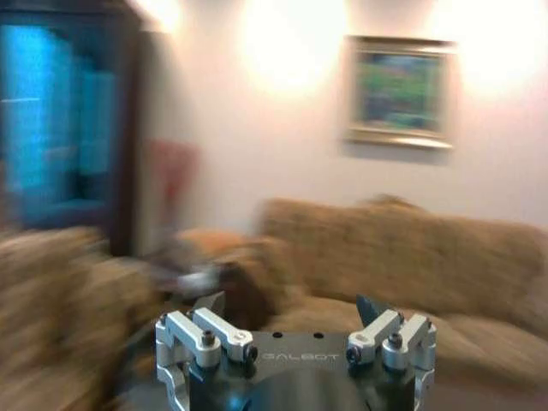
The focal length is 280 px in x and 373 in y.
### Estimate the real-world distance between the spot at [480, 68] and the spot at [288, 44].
153.3 centimetres

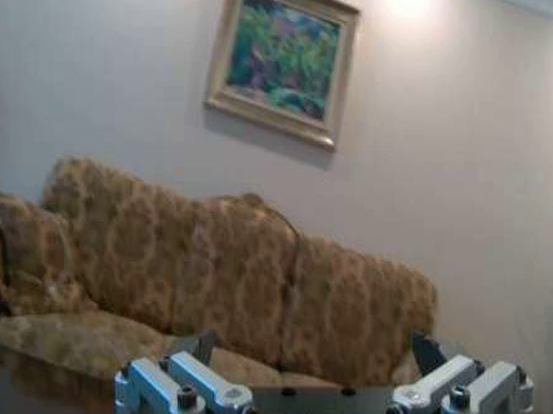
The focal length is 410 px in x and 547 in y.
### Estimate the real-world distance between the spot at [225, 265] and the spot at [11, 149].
135.6 centimetres

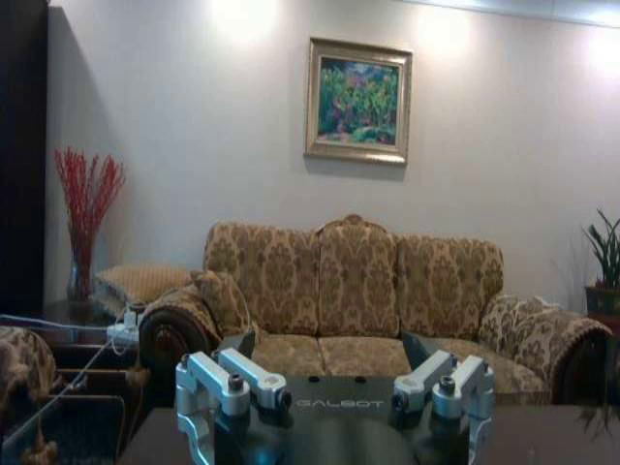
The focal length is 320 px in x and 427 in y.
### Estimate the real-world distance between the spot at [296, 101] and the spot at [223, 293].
125.5 centimetres

